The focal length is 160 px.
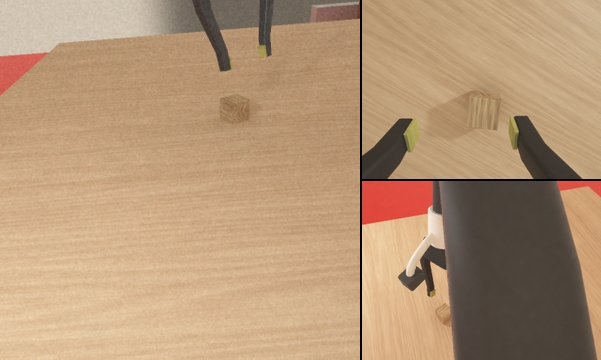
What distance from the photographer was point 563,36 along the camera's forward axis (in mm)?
163

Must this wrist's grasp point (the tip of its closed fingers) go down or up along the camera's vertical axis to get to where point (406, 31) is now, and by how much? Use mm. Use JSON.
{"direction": "up", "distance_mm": 83}

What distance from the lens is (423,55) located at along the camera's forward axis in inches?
6.81

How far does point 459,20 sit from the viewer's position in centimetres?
16.4

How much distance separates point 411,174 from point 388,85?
115mm

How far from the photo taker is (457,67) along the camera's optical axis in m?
0.17

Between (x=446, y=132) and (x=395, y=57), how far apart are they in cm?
10.0

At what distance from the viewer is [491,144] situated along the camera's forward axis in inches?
7.54

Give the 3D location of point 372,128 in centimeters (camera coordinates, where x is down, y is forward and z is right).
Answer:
(4.7, 19.4, -12.9)

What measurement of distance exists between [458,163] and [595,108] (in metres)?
0.17

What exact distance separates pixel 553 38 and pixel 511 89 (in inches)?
2.60

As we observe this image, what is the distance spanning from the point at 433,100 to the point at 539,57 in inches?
4.89

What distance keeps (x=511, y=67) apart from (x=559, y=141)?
10.2 centimetres

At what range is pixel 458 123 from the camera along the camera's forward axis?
0.615 feet

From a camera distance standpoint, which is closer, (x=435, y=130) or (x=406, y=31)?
(x=406, y=31)

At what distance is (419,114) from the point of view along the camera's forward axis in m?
0.19

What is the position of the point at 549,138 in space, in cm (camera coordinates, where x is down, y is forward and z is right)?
(5.7, 18.7, 7.8)

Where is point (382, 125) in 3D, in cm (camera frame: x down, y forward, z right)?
(4.2, 19.2, -11.6)

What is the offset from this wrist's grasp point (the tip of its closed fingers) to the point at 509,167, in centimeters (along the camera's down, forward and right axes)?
(7.1, 9.3, 4.5)

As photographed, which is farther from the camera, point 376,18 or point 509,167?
point 509,167

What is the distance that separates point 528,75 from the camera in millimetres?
173

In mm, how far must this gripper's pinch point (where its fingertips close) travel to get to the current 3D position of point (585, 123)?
149

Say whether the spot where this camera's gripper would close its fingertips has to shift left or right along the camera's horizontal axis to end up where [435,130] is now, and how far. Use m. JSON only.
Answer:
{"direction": "left", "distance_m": 0.042}

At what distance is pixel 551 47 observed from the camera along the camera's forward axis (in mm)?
166
